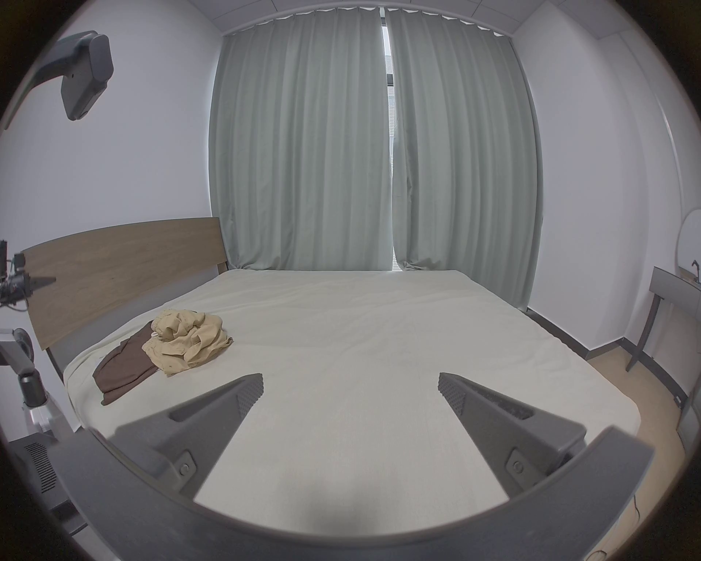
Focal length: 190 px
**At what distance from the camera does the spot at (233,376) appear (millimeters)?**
About 429 millimeters

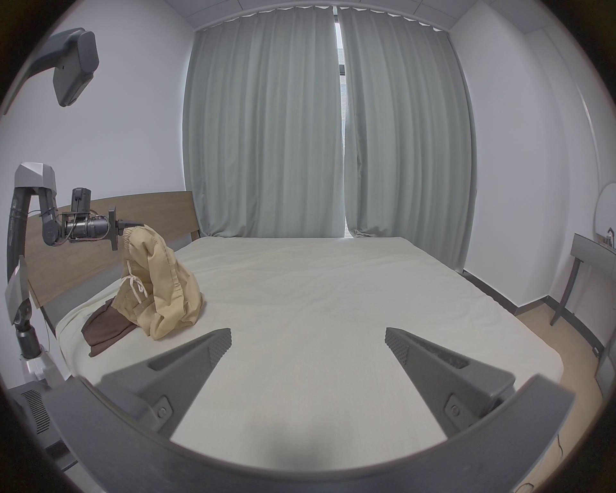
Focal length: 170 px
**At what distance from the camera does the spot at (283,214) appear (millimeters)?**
About 1437 millimeters

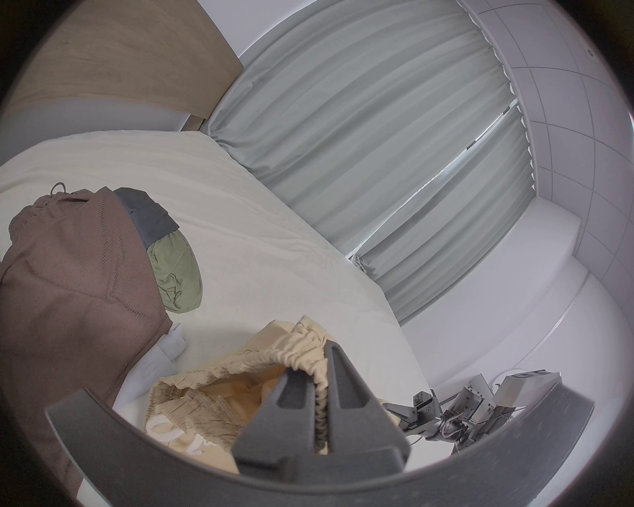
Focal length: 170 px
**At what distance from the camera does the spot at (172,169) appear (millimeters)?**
About 403 millimeters

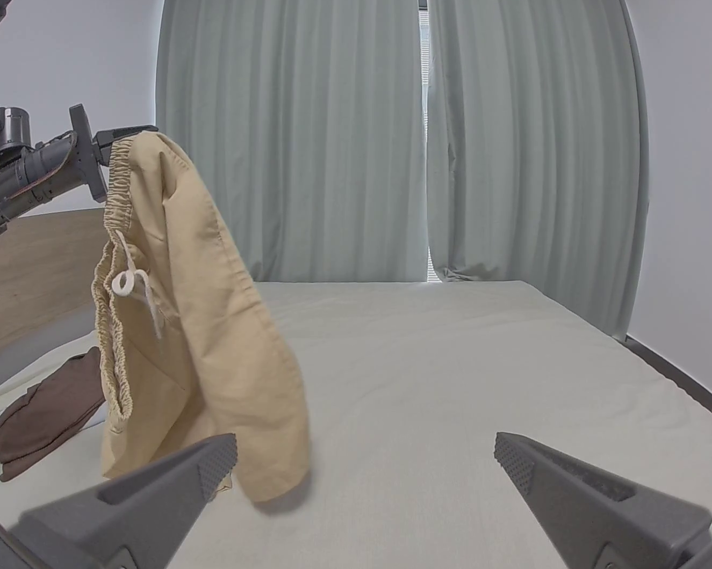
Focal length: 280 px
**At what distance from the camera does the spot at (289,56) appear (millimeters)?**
About 1198 millimeters

